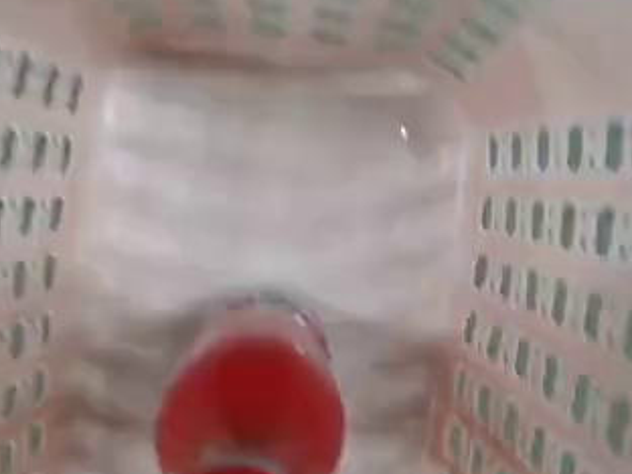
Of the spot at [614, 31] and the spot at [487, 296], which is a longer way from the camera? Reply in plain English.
Comparing the spot at [614, 31] with the spot at [487, 296], the object at greater depth is the spot at [487, 296].
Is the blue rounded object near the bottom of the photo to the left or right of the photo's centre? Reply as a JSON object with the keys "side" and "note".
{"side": "left", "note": "The rounded object near the bottom is red, not blue."}
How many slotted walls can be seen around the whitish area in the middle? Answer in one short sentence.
Three slotted walls can be seen.
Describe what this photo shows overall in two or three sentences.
The camera looks down into a pale pinkish plastic basket with rows of slots in its walls. A bright red rounded object sticks up at the bottom of the view, slightly left of centre, over a whitish floor. The picture is quite blurry, so fine details are hard to make out.
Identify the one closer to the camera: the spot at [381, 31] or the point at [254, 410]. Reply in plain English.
Out of the spot at [381, 31] and the point at [254, 410], closest to the camera is the point at [254, 410].
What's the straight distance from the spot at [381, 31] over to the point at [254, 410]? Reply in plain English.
Measured point to point, the spot at [381, 31] and the point at [254, 410] are 0.146 m apart.
